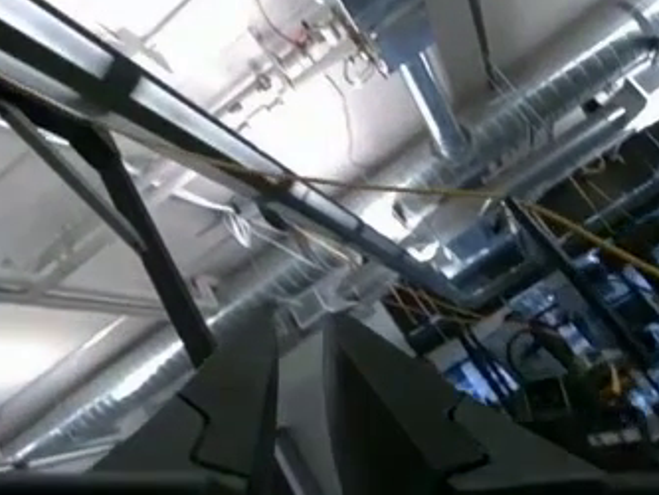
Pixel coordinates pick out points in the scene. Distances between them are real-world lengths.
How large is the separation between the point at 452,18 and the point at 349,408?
3.865 meters

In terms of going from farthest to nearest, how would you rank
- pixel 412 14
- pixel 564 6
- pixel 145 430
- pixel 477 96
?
1. pixel 477 96
2. pixel 564 6
3. pixel 412 14
4. pixel 145 430

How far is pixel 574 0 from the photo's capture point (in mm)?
4241

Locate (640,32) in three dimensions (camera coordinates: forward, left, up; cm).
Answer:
(443.6, -202.0, 141.3)

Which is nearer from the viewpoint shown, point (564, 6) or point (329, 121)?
point (329, 121)

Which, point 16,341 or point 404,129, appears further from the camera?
point 404,129

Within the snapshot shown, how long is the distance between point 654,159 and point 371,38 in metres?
3.557

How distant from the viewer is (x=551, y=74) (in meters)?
4.449

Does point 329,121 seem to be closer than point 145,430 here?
No

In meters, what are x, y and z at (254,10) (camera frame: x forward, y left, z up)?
(2.746, 0.330, 1.027)

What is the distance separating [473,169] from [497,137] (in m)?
0.284

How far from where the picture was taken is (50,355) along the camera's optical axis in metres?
4.266

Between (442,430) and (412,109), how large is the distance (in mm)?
4201

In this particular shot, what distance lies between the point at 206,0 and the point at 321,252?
2.586 m

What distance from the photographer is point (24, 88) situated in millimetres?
820

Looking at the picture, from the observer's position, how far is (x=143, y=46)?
253.9 centimetres

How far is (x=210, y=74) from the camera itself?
2892mm

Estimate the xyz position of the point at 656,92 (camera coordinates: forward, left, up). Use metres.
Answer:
(4.835, -2.301, 1.109)

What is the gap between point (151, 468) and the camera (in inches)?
2.26

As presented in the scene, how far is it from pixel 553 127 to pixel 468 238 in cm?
105.1

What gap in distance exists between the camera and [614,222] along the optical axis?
5.745 metres

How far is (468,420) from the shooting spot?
0.238ft

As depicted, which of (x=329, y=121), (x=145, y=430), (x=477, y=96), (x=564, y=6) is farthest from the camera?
(x=477, y=96)
